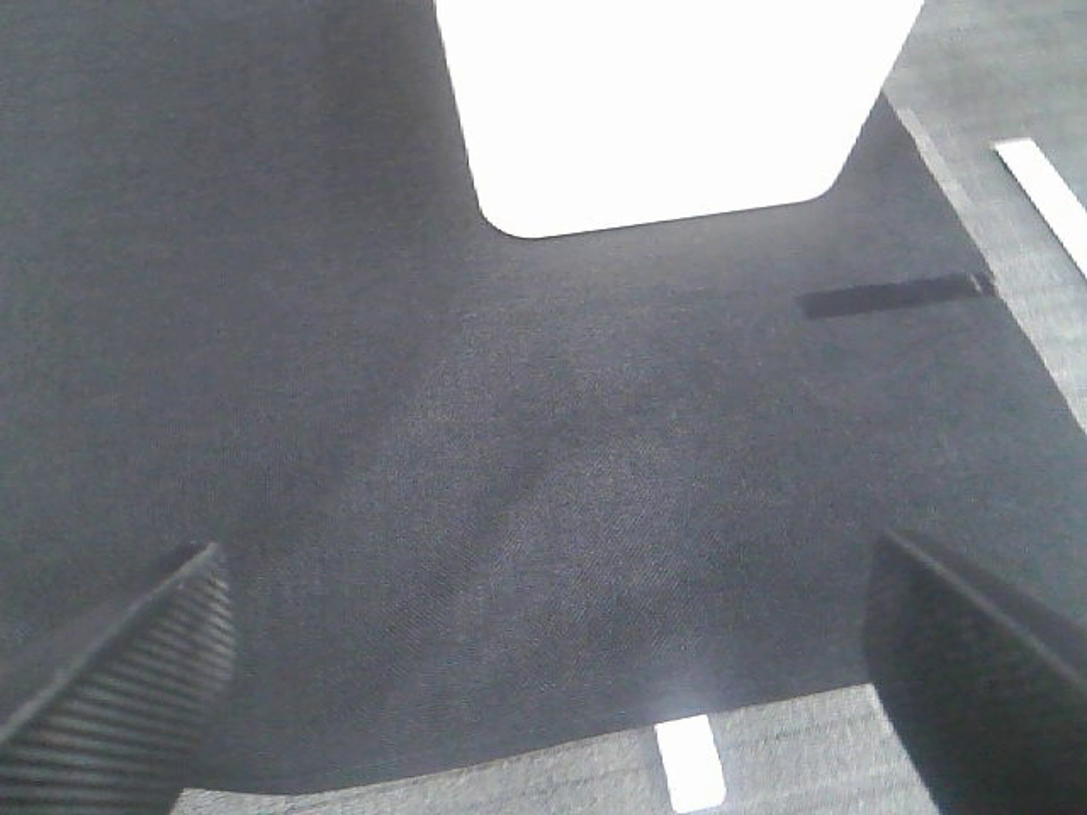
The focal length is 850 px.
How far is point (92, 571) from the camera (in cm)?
39.1
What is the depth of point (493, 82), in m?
0.38
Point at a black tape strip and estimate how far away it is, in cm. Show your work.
Position in the image: (895, 294)
Edges: (802, 307), (993, 282)
Apparent span = sqrt((993 - 802)^2 + (307 - 282)^2) = 193 px
True span: about 10.8 cm
Depth = focal length * true span / apparent span = 850 * 10.8 / 193 = 47.6 cm
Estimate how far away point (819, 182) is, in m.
0.49
